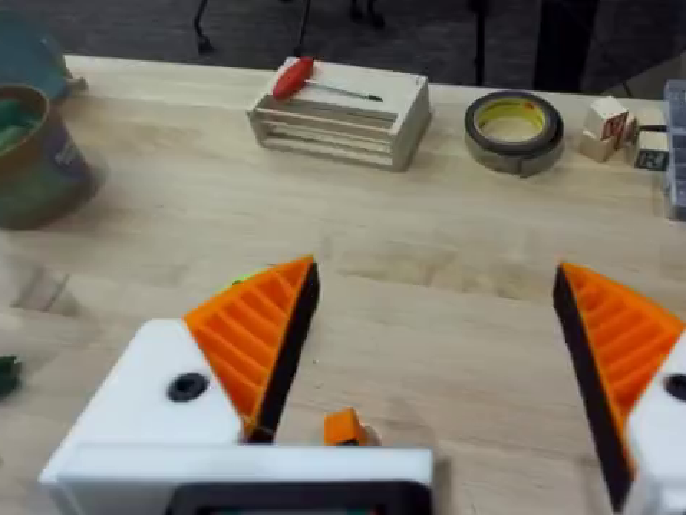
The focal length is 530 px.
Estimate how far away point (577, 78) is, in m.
1.609
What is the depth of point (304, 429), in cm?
42.3
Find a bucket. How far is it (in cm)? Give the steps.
Location: (22, 187)
Opposite edges: (26, 86), (26, 227)
Size in the image = 227 − 86 = 141 px
Actual size ≈ 15.2 cm
Depth = focal length × actual size ÷ size in the image = 530 × 15.2 ÷ 141 = 57.1 cm
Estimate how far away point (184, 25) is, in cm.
256.8
